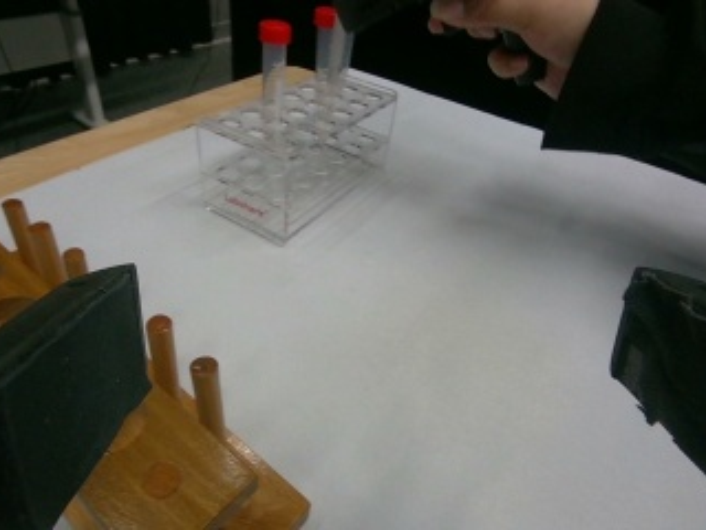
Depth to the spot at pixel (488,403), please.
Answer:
263 millimeters
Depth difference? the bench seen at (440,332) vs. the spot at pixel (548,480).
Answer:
68 millimeters
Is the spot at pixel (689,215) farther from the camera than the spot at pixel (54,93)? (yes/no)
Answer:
no
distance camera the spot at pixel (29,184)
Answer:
403 millimeters
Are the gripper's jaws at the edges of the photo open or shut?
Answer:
The jaws are wide open, with nothing held between them.
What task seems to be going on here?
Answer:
Someone seems to be handling test tubes at a rack with a black hand-held tool.
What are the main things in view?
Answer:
Clear rack, capped tubes, wooden stand with pegs, a hand, gripper jaws
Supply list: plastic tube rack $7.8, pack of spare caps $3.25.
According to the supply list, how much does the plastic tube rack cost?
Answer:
$7.8
